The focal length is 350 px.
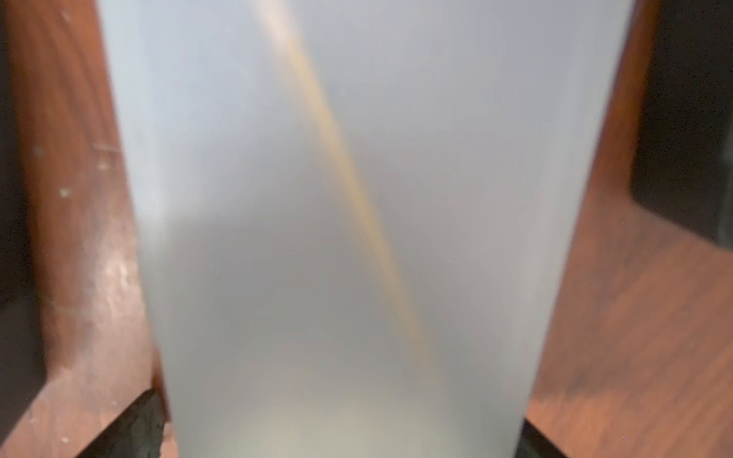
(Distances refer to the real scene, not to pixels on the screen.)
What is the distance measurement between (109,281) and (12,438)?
0.06 metres

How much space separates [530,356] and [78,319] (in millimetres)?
117

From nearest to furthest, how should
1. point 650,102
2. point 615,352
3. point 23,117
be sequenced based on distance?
point 23,117 → point 650,102 → point 615,352

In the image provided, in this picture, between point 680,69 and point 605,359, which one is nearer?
point 680,69

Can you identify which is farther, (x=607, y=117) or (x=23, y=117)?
(x=607, y=117)

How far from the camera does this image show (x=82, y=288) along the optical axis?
2.90 inches

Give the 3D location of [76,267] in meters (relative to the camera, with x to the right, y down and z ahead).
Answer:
(-0.067, 0.008, 0.072)

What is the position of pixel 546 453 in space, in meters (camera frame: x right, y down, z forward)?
(0.037, 0.044, 0.082)

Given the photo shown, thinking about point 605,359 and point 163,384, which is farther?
point 605,359

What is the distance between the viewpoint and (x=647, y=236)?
96mm

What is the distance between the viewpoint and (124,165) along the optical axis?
0.215ft

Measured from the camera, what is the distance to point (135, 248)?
7.2 centimetres

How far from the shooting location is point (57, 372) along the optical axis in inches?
3.19

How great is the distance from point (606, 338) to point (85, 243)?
137 mm

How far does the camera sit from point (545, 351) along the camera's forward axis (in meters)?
0.11

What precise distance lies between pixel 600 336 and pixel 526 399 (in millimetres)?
26

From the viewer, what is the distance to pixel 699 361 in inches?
4.69

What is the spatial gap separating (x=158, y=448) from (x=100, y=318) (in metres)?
0.04

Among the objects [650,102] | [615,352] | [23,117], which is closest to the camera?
[23,117]

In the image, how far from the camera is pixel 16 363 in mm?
68

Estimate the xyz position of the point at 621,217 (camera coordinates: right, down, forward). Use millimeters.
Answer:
(60, -3, 92)

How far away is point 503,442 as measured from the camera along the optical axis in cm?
9.3

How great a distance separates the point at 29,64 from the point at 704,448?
21.4 cm
